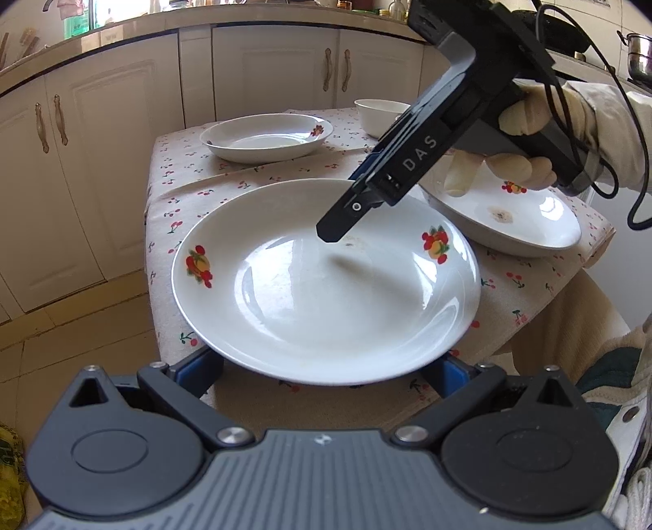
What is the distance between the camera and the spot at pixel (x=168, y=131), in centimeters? about 66.6 centimeters
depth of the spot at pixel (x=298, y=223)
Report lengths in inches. about 9.0 inches
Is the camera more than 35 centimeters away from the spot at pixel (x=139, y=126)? yes
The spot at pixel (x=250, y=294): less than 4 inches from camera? no
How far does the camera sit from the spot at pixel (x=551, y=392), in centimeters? about 7.1 centimeters
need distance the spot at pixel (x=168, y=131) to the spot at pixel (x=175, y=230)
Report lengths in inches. about 24.3 inches
